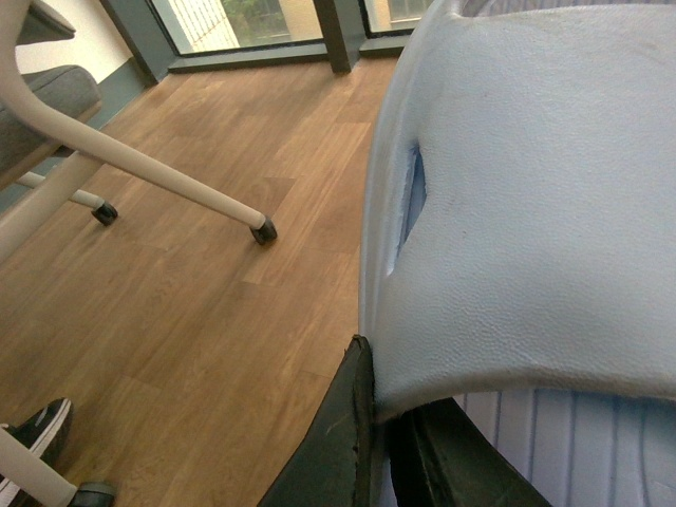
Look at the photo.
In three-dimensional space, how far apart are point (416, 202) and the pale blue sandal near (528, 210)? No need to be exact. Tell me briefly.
My estimate is 3 cm.
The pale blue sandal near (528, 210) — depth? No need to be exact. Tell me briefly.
The pale blue sandal near (528, 210) sits about 7 cm away.
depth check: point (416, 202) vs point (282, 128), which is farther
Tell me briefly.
Probably point (282, 128).
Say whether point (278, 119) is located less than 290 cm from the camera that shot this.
yes
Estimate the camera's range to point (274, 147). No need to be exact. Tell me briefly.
About 109 cm from the camera.
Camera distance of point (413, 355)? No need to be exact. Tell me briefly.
The camera is 7 cm from point (413, 355).
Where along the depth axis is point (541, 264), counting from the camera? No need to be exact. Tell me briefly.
Maybe 6 cm.
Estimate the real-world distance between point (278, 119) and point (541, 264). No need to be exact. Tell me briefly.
That's roughly 119 cm.
